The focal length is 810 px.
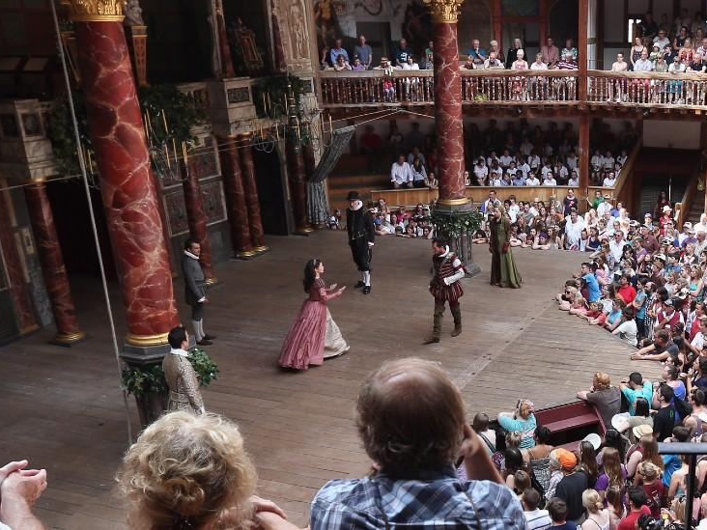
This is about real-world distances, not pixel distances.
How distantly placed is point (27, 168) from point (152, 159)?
1.77m

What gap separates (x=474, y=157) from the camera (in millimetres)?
20624

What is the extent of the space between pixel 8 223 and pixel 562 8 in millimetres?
14989

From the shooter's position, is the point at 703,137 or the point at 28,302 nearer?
the point at 28,302

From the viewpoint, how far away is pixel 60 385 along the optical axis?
31.3 feet

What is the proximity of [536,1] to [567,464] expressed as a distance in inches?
647

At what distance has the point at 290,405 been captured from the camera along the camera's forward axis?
8562 mm

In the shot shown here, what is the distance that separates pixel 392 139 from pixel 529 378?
12589 mm

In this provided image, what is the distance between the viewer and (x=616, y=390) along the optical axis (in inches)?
314

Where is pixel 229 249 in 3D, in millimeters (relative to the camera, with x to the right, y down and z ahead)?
(-2251, -280, 14680)

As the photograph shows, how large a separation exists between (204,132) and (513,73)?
7.54m

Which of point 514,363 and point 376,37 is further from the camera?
point 376,37

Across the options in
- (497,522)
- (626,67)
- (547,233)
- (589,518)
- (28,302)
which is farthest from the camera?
(626,67)

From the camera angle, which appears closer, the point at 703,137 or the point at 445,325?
the point at 445,325

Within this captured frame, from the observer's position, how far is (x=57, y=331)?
11.1 meters

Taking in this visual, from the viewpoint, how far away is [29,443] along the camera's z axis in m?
8.08

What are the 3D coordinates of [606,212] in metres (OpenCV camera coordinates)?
(4.81, -0.99, 15.52)

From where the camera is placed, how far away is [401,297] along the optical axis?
11.7 m

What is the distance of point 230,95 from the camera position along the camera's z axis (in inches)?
512

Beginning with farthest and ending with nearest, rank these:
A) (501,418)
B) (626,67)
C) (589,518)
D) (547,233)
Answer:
(626,67)
(547,233)
(501,418)
(589,518)

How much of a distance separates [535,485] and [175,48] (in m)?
10.7

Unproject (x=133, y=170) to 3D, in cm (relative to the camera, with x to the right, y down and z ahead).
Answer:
(-189, -81, 694)

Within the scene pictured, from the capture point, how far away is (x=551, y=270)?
1279 cm
